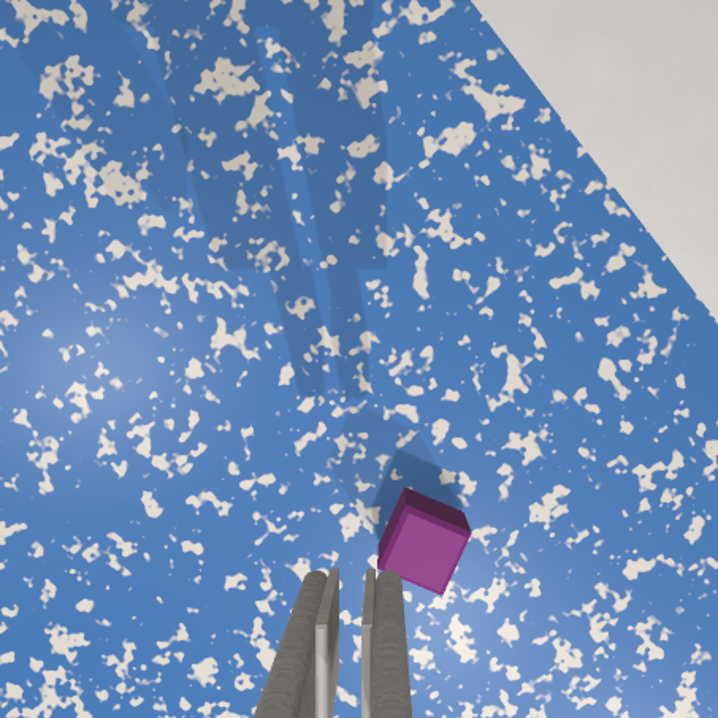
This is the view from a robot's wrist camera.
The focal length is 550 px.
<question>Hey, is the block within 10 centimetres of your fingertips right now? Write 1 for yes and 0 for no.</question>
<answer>1</answer>
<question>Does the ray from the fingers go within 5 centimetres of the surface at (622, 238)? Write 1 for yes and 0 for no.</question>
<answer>0</answer>
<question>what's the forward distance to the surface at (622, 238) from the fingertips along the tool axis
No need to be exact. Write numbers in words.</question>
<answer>Six centimetres.</answer>
